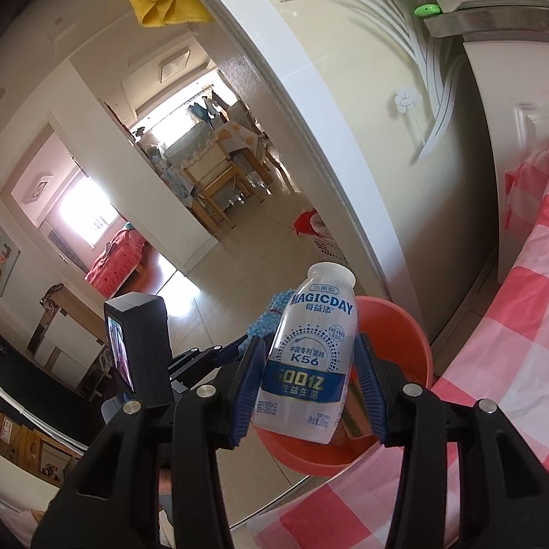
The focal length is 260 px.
Operator: What's the grasp width for the white MAGICDAY bottle (centimeters)? Use a full sentence.
Robot: The width of the white MAGICDAY bottle is 3.7 cm.
Operator: For this image, determine the depth of the white MAGICDAY bottle. (Unit: centimeters) Use a full sentence.
Robot: The estimated depth of the white MAGICDAY bottle from the camera is 10.2 cm.
